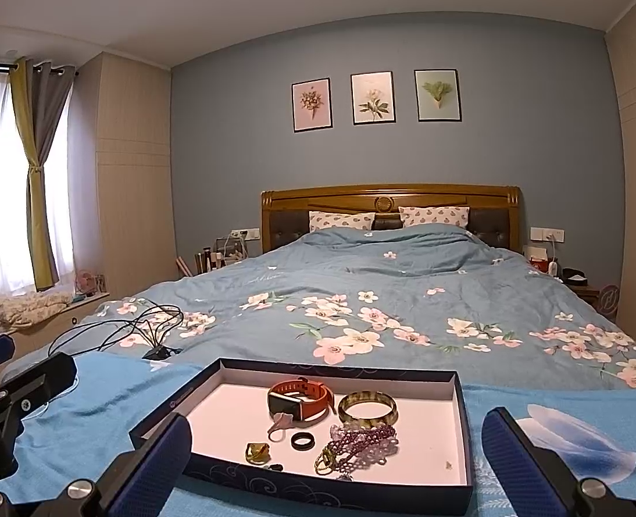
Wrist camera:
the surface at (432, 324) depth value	89.3cm
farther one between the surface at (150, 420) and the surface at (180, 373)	The surface at (180, 373)
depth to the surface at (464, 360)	61.4cm
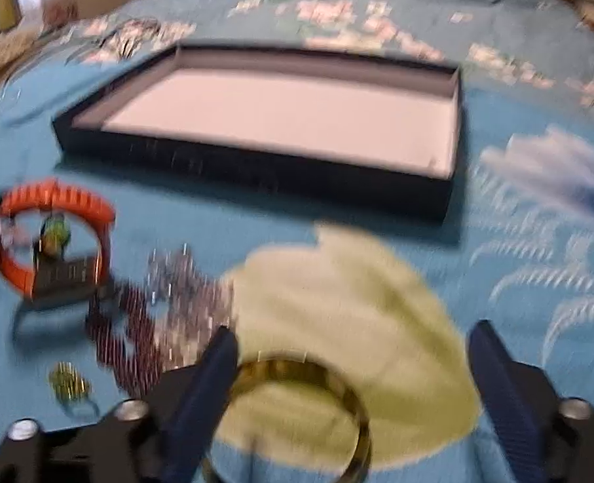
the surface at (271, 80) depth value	36.3cm
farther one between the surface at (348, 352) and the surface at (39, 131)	The surface at (39, 131)
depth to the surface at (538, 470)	5.6cm
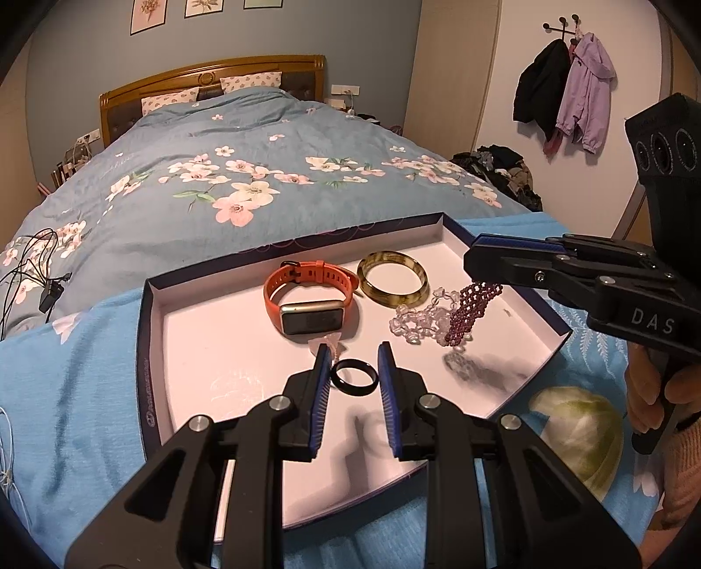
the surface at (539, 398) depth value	15.7cm
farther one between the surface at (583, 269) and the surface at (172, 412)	The surface at (172, 412)
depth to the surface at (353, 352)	18.0cm
